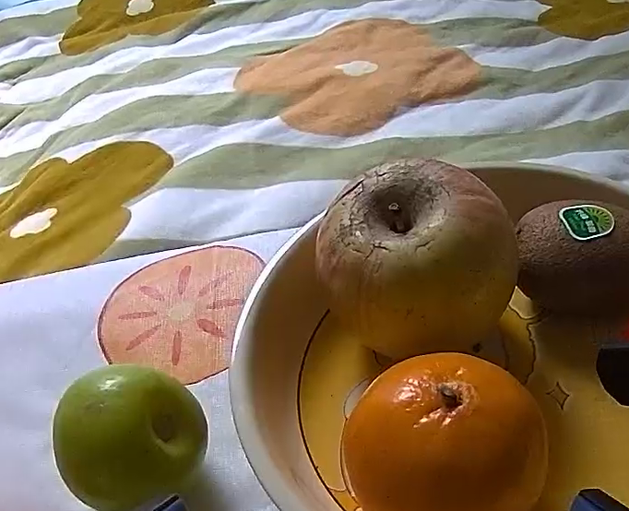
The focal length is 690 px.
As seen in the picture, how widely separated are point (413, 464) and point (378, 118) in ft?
1.973

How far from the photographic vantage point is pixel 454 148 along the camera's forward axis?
68.8cm

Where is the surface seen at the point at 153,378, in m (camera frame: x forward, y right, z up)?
(0.223, -0.054, -0.040)

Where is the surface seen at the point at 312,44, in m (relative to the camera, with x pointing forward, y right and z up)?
(0.884, -0.007, 0.280)

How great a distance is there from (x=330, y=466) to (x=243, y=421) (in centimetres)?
3.7

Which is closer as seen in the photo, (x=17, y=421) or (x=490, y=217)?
(x=490, y=217)

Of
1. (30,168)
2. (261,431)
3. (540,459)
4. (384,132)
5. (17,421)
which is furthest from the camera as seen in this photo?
(30,168)

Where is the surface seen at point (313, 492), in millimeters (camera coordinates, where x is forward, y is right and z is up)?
(210, -1, -75)

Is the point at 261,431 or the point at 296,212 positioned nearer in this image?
the point at 261,431

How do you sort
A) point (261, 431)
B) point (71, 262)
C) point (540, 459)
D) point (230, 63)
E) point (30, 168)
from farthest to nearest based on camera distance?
1. point (230, 63)
2. point (30, 168)
3. point (71, 262)
4. point (261, 431)
5. point (540, 459)

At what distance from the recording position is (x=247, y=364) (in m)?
0.231

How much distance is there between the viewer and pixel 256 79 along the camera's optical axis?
2.713 ft

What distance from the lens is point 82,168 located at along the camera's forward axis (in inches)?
28.97

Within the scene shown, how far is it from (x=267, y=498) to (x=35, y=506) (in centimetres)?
9.3

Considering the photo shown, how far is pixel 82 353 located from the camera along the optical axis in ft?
0.965

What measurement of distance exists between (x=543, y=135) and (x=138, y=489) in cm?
59.3

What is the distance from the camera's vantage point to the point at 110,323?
30.5 cm

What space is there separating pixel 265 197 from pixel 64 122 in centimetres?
36.2

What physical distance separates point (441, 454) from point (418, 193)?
95 mm

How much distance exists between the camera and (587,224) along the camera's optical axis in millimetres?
247

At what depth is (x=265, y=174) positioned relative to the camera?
679 mm

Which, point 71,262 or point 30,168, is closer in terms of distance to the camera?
point 71,262

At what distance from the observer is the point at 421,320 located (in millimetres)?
221
